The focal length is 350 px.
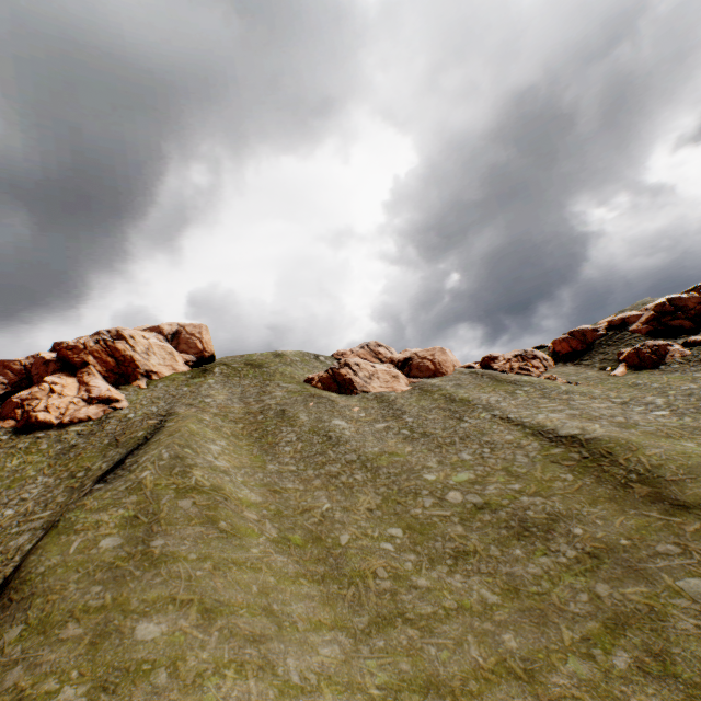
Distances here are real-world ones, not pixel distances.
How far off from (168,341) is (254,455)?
44606 millimetres

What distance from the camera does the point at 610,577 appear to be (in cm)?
1764

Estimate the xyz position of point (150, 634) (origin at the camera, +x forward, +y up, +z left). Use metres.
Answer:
(14.23, -11.54, 8.11)

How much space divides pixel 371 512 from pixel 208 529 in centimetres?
1124

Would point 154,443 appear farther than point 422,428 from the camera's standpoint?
No

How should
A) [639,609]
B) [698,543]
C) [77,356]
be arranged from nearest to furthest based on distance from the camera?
[639,609] < [698,543] < [77,356]

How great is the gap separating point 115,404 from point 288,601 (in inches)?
1823

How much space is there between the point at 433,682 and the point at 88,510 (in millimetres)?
22365

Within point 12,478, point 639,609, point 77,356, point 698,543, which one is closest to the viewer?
point 639,609

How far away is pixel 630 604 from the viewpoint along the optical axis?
16156 millimetres

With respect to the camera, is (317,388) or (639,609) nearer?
(639,609)

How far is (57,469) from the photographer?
37.8 metres

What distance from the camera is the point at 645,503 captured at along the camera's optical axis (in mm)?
21703

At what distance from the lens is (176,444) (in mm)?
31328

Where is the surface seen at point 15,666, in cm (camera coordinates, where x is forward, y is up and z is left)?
(1332, -1201, 1272)

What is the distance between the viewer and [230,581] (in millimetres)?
17812

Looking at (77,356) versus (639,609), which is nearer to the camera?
(639,609)

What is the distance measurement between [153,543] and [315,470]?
14.5 m

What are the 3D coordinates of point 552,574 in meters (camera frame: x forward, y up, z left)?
(18.62, -11.90, -10.74)

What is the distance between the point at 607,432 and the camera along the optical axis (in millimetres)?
29625

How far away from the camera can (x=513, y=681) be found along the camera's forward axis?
1385 centimetres

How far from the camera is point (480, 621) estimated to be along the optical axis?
16656mm

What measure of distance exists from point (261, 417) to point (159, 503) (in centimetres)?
2194
